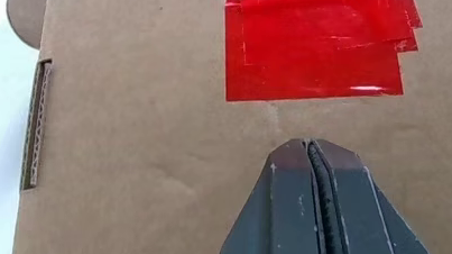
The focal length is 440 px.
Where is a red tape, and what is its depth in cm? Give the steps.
Position in the image: (320, 20)
Edge pixels: (226, 21), (420, 21)
Size in the image = 420 − 226 = 194 px
Actual size ≈ 5.3 cm
Distance = focal length × actual size ÷ size in the image = 440 × 5.3 ÷ 194 = 12.0 cm
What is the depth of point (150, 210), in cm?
9.9
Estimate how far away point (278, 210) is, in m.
0.067
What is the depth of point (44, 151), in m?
0.107
